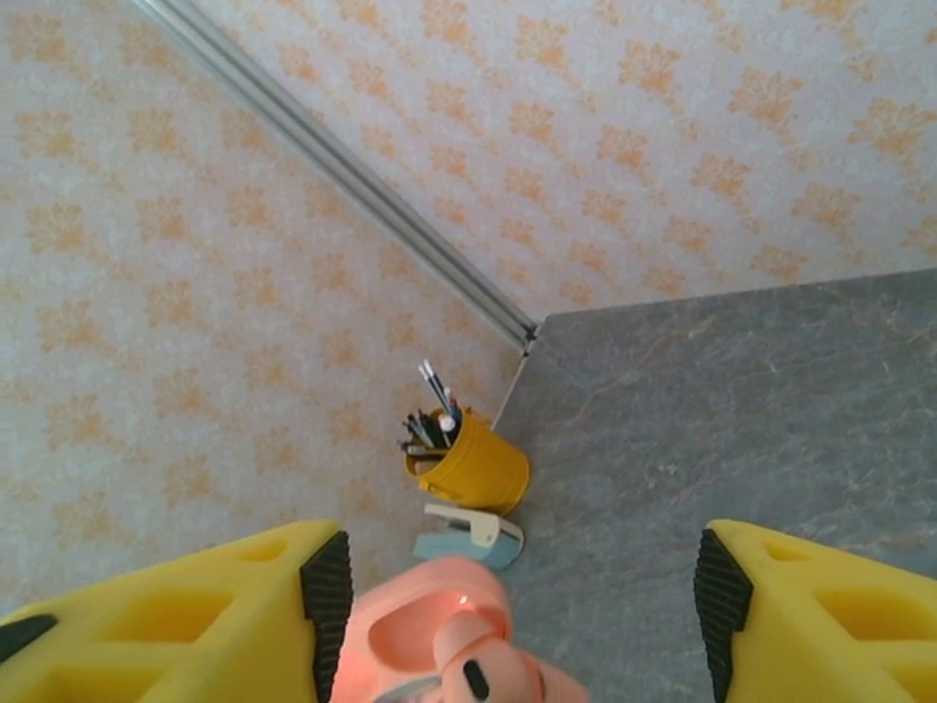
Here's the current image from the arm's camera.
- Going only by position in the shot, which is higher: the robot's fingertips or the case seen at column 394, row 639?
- the robot's fingertips
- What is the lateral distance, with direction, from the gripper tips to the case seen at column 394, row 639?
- left by 25 mm
